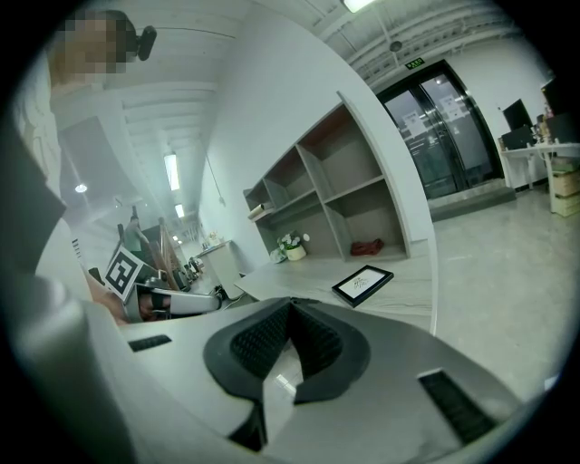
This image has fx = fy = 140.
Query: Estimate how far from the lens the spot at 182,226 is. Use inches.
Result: 135 inches
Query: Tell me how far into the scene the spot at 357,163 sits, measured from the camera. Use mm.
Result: 501 millimeters
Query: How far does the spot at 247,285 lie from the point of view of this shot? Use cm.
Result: 76 centimeters
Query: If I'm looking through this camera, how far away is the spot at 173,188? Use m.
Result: 2.29 meters
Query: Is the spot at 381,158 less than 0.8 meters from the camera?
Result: Yes
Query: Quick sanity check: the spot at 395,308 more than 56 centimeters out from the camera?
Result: No
